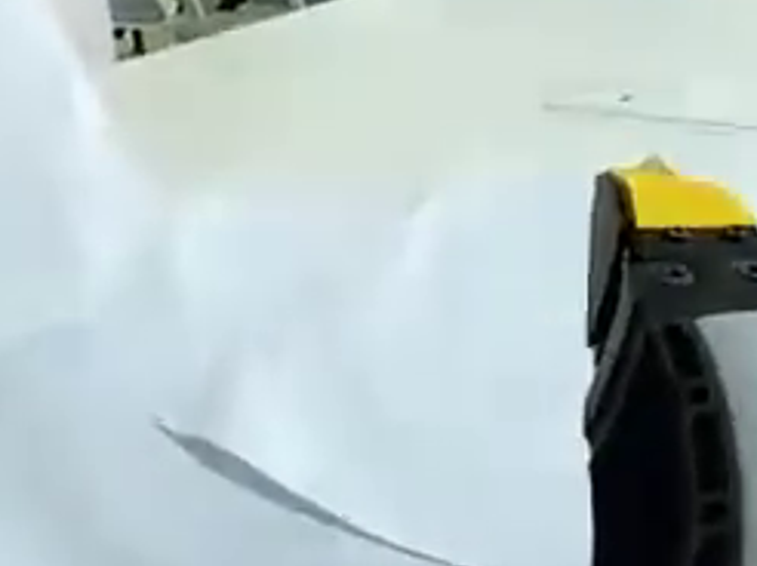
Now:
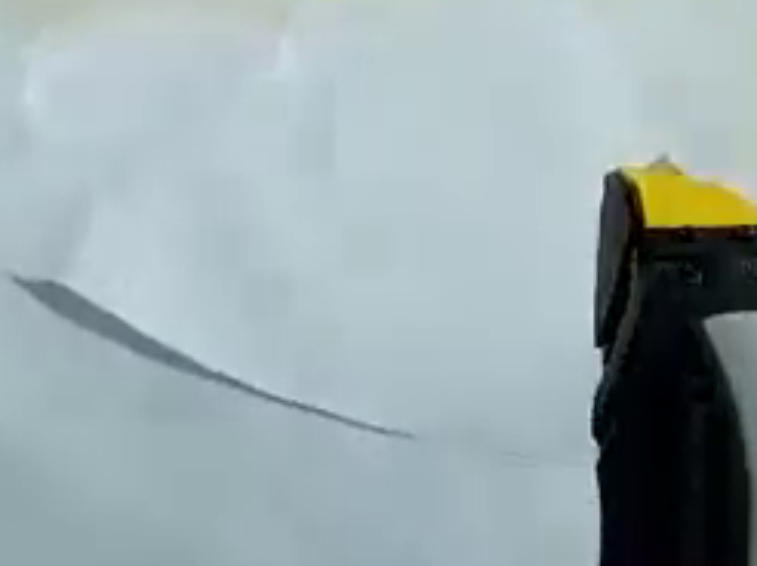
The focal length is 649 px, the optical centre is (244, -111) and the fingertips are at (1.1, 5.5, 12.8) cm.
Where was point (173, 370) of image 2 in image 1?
[308, 519]
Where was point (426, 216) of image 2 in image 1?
[536, 400]
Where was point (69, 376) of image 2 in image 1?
[210, 520]
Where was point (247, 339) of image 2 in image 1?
[384, 495]
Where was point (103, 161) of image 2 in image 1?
[242, 327]
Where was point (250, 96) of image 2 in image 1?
[379, 278]
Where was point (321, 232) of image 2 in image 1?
[446, 409]
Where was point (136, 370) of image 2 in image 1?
[274, 518]
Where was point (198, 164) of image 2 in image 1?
[335, 338]
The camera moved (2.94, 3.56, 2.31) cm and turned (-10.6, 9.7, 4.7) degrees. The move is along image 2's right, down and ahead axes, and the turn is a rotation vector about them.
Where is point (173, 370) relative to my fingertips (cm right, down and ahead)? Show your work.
Same point in image 1: (308, 519)
Lens distortion: too large to triangulate
Estimated depth ≈ 13.9 cm
Right of the camera ≈ -1.9 cm
Down from the camera ≈ 13.0 cm
From the fingertips = (right, down, depth) - fingertips = (-1.9, 13.0, 13.9) - (1.1, 5.5, 12.8) = (-3.0, 7.5, 1.1) cm
Would the fingertips close on that exact spot? no
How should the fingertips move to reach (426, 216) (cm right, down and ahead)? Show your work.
Same point in image 1: (536, 400)
Lens distortion: too large to triangulate
Estimated depth ≈ 18.5 cm
Right of the camera ≈ 5.9 cm
Down from the camera ≈ 10.6 cm
From the fingertips = (right, down, depth) - fingertips = (5.9, 10.6, 18.5) - (1.1, 5.5, 12.8) = (4.8, 5.1, 5.7) cm
Would the fingertips close on that exact spot? no
